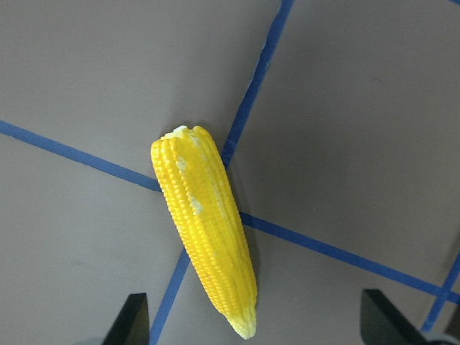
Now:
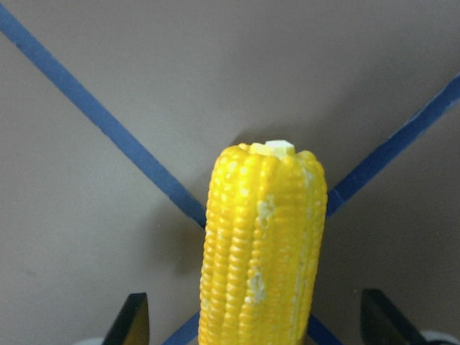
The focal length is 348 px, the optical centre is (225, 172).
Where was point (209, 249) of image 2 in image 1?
[167, 199]
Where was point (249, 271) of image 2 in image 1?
[188, 199]
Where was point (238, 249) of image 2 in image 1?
[178, 190]
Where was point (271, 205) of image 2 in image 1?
[183, 161]
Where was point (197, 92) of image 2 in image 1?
[127, 118]
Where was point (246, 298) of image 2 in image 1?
[194, 213]
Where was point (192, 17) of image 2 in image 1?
[105, 79]
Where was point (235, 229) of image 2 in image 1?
[172, 181]
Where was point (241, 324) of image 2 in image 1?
[198, 227]
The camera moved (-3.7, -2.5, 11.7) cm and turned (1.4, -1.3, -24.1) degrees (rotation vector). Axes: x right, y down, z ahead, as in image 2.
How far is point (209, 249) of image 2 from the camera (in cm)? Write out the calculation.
Same point in image 1: (167, 199)
Lens distortion: small
Corrected for the turn = (167, 199) rotated by (-1.4, 1.3, 24.1) degrees = (167, 183)
Shift in y = 183 - 249 = -66 px
Pixels from centre = 183 - 172 = 11 px
Depth = (focal length * move down - pixels from centre * move ahead) / shift = (348 * (-2.5) - 11 * 11.7) / (-66) = (-870 - 128.7) / (-66) = -998.7 / (-66) = 15.1 cm
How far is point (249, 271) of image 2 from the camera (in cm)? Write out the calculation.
Same point in image 1: (188, 199)
Lens distortion: small
Corrected for the turn = (188, 199) rotated by (-1.4, 1.3, 24.1) degrees = (186, 191)
Shift in y = 191 - 271 = -80 px
Pixels from centre = 191 - 172 = 19 px
Depth = (focal length * move down - pixels from centre * move ahead) / shift = (348 * (-2.5) - 19 * 11.7) / (-80) = (-870 - 222.3) / (-80) = -1092.3 / (-80) = 13.7 cm
